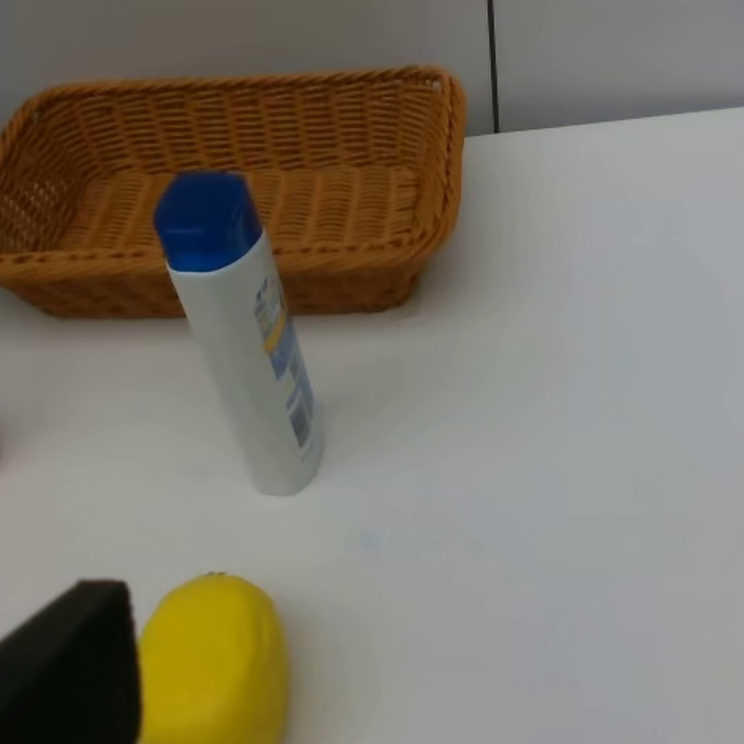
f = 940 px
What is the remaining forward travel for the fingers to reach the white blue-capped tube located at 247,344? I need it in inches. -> Around 10.7 inches
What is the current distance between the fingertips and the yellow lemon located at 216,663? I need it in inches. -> Around 10.4 inches
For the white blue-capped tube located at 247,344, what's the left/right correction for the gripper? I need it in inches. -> 3.2 inches left
